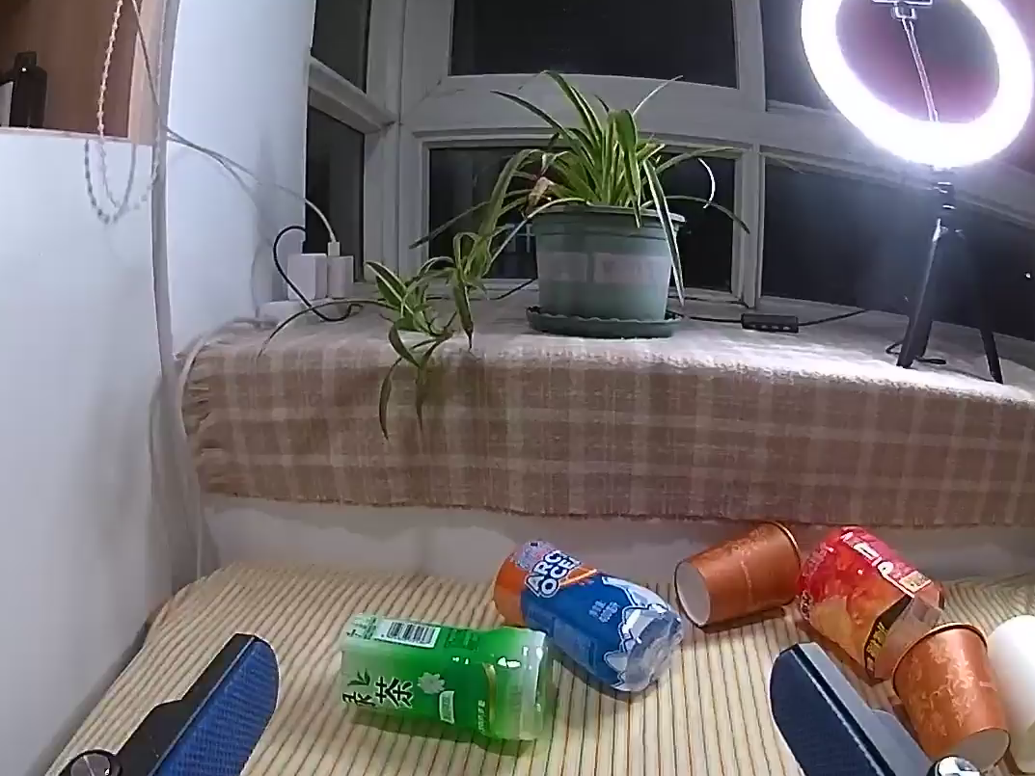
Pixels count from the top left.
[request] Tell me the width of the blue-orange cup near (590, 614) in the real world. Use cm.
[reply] 5.9 cm
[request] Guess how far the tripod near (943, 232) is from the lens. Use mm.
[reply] 439 mm
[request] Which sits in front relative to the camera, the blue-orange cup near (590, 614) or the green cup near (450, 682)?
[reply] the green cup
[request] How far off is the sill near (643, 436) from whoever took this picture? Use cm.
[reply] 45.1 cm
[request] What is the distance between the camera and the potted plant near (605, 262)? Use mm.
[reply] 500 mm
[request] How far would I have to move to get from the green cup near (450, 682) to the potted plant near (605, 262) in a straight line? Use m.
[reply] 0.375 m
